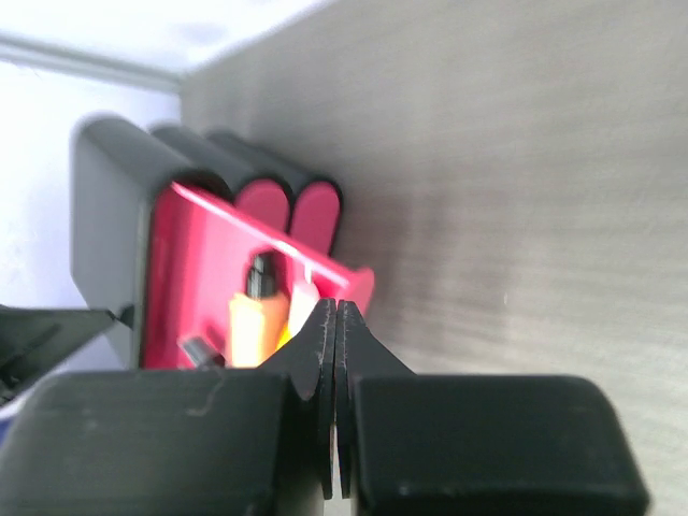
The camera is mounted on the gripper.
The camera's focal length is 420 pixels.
Please identify which of the point at <302, 257> and the point at <141, 228> is nearest the camera.
Answer: the point at <302, 257>
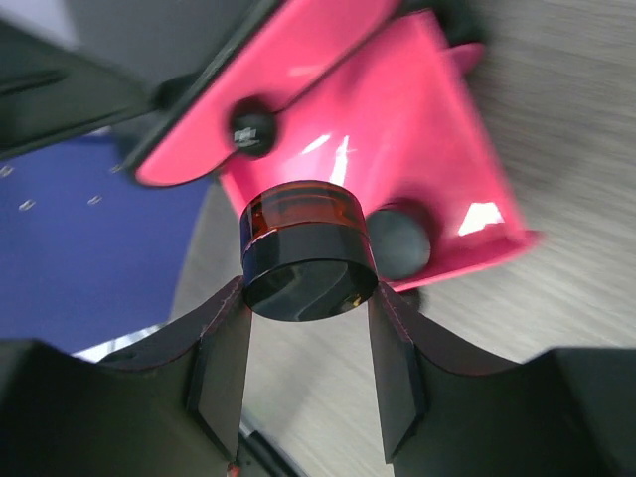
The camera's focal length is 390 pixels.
Please identify which of the point at <124, 134> and the point at <308, 278> is nearest the camera.
Answer: the point at <308, 278>
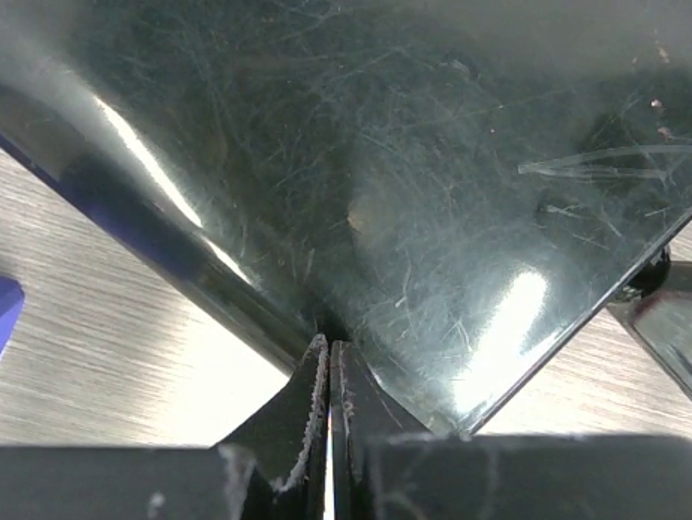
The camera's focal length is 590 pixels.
Please identify which of the point at <685, 381> and the point at <228, 267> is nearest the camera.
Answer: the point at <228, 267>
